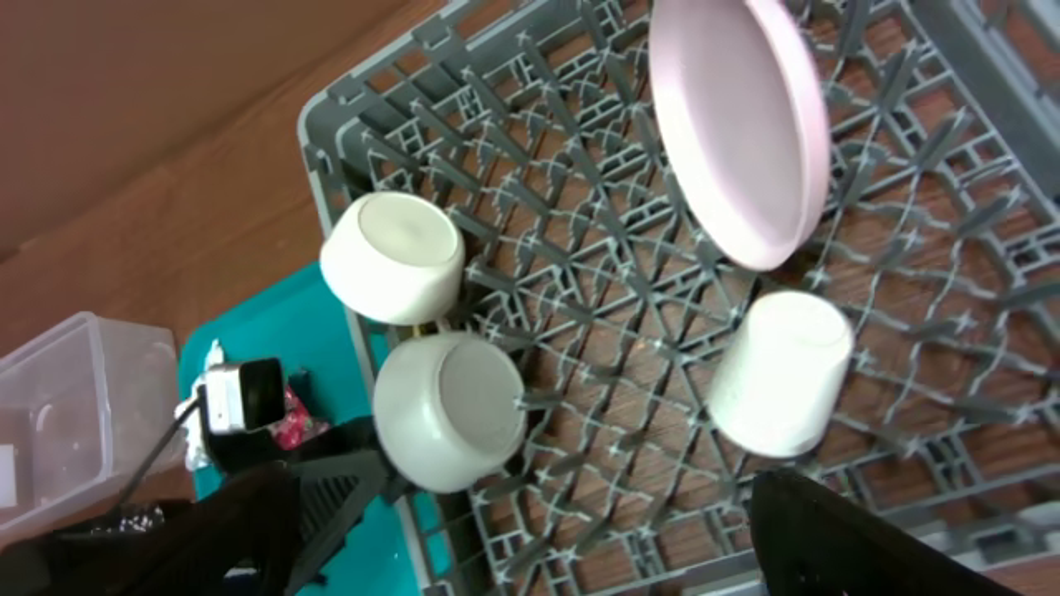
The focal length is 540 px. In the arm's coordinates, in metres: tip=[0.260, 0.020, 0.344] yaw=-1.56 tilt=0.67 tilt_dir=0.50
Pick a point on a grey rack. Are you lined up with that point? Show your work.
Grey rack: at (954, 290)
Where the gripper would land if lowered straight down: (684, 405)
Offset right in the image ≈ 0.176 m
Offset up in the image ≈ 0.078 m
Image right, in the arm's axes = (cos(yaw), sin(yaw)) = (cos(-1.56), sin(-1.56)) = (0.011, -1.000)
Image up, in the arm's axes = (-sin(yaw), cos(yaw)) = (1.000, 0.011)
Move = offset right × image right + offset up × image up = 0.176 × (0.011, -1.000) + 0.078 × (1.000, 0.011) = (0.080, -0.175) m
Goal = tip + move = (0.260, 0.020) + (0.080, -0.175) = (0.340, -0.155) m
Distance to move = √(0.080² + (-0.175)²) = 0.192 m
Lined up (within 0.02 m)? 0.192 ≥ 0.02, so no
